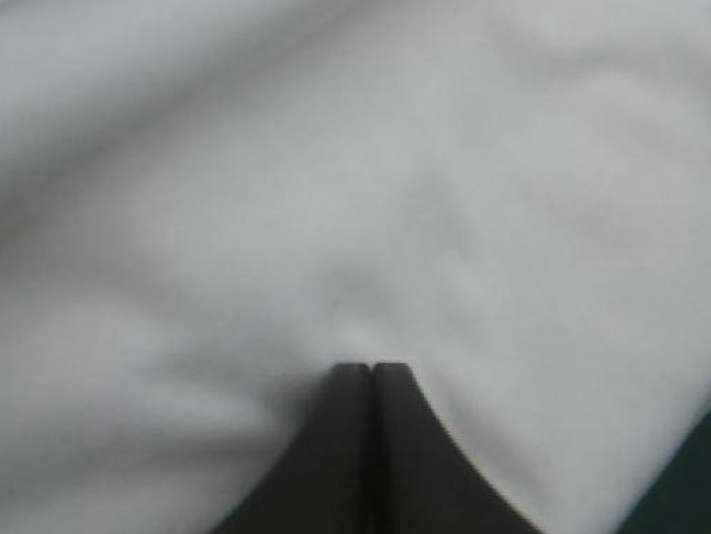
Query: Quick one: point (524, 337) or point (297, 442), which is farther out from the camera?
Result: point (524, 337)
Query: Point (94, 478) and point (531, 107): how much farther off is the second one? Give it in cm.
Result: 4.9 cm
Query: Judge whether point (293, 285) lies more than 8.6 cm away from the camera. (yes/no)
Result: yes
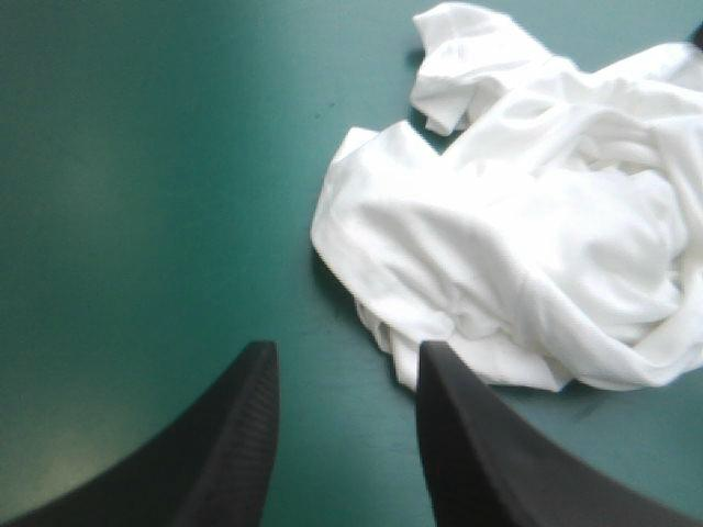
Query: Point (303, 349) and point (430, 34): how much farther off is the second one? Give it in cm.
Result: 5.7 cm
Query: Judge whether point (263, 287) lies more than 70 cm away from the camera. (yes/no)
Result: no
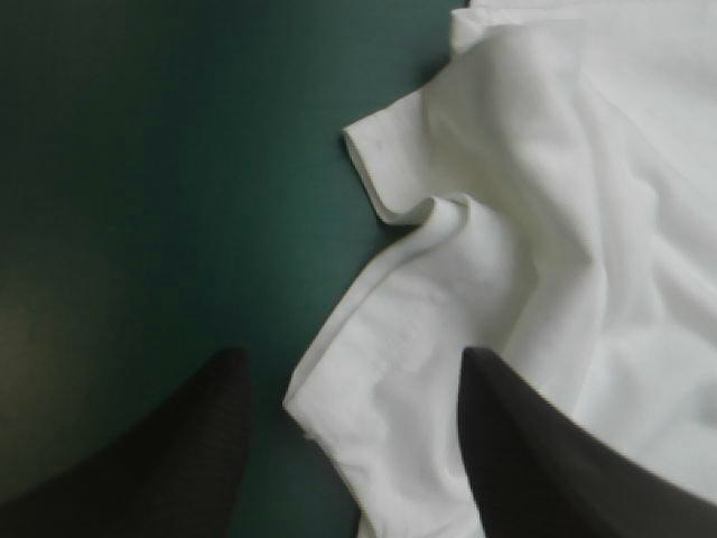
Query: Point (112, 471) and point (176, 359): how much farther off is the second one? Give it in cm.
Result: 12.3 cm
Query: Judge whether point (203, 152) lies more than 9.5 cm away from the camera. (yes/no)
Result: yes
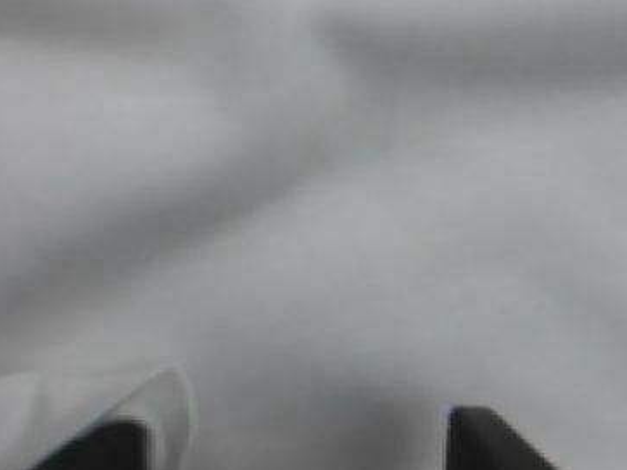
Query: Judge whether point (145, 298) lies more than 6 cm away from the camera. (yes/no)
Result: yes
